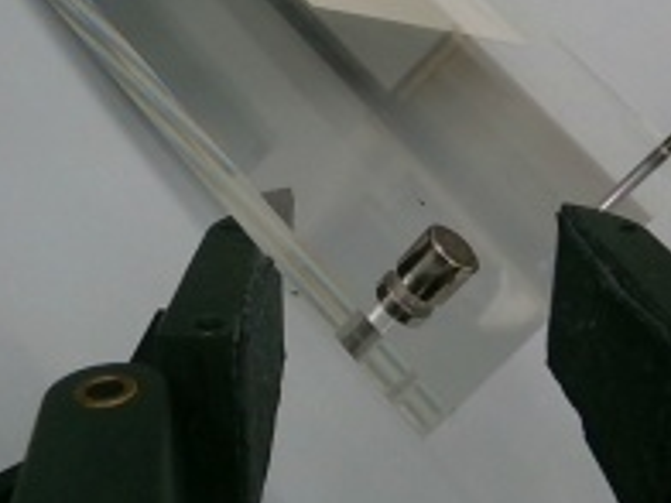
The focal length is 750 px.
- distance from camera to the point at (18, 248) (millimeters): 169
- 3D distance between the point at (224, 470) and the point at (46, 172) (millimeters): 126
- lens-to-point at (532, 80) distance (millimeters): 277
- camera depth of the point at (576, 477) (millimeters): 182
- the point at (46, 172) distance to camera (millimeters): 181
